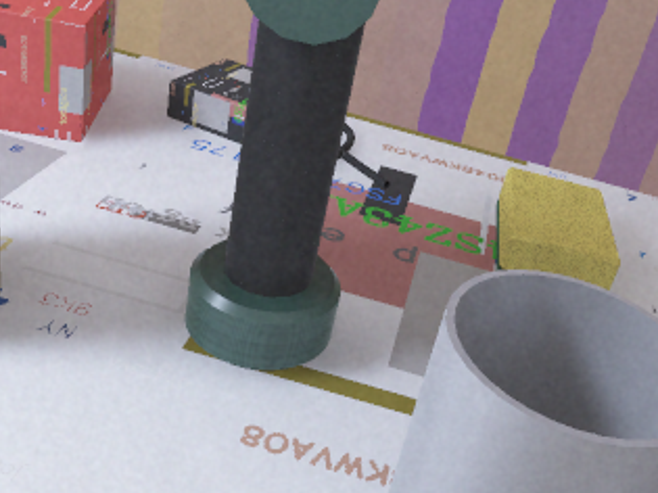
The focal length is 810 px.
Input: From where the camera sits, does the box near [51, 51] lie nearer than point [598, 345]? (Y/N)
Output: N
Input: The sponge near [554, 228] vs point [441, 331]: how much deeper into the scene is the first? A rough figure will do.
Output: approximately 25 centimeters
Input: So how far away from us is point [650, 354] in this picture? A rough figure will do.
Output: approximately 28 centimeters
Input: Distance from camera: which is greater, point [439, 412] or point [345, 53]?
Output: point [345, 53]
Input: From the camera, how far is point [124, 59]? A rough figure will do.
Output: approximately 70 centimeters
